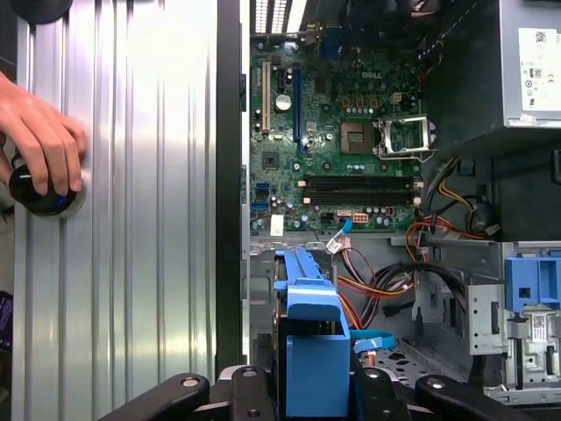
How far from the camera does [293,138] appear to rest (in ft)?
1.452

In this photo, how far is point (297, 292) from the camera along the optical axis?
0.386 feet

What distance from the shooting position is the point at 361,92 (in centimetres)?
45.5

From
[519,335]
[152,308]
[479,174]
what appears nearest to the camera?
[519,335]

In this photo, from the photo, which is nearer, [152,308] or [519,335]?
[519,335]

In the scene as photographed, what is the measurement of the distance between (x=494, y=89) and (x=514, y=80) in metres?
0.017

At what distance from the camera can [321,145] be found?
0.448m

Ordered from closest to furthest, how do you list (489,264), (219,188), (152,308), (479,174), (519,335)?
1. (219,188)
2. (519,335)
3. (489,264)
4. (152,308)
5. (479,174)

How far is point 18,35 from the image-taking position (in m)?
0.439

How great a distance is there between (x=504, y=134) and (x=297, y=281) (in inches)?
12.55

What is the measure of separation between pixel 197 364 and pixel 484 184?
17.84 inches

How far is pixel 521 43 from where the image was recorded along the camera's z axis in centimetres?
32.1

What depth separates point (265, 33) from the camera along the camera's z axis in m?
0.435

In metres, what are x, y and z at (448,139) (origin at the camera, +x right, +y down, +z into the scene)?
(0.198, -0.090, 0.408)

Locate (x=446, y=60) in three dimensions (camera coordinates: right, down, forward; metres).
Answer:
(0.197, -0.183, 0.408)

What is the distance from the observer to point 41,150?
370 millimetres

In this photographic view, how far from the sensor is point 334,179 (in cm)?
44.1

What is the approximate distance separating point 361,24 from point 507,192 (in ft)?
0.930

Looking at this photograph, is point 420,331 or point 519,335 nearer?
point 519,335

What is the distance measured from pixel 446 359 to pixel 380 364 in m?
0.079

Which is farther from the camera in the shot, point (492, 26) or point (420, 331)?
point (420, 331)

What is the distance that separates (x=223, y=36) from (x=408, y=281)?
12.82 inches

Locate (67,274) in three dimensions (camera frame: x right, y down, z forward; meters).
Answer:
(-0.266, 0.075, 0.430)
